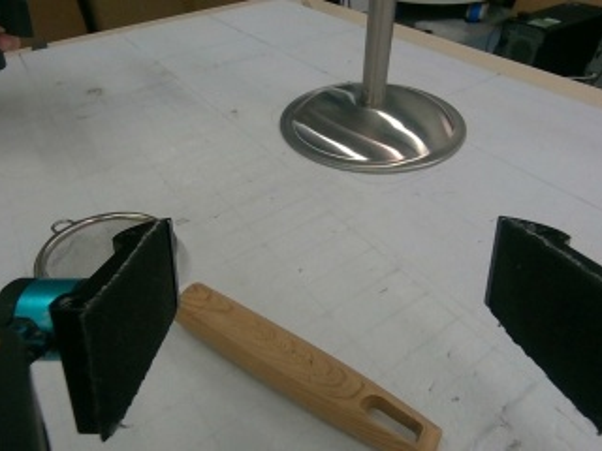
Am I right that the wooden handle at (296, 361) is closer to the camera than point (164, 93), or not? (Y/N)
Y

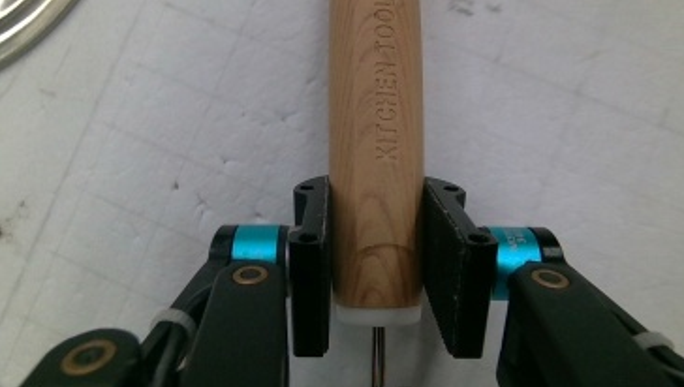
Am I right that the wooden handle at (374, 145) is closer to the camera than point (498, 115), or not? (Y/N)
Y

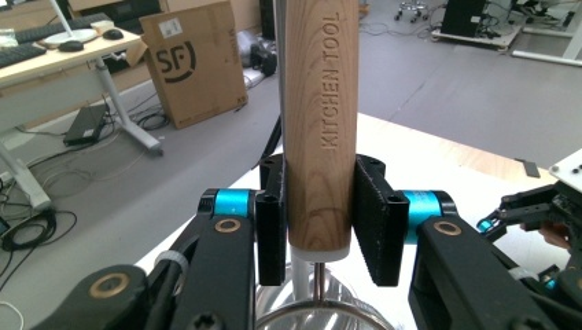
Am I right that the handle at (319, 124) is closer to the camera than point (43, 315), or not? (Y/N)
Y

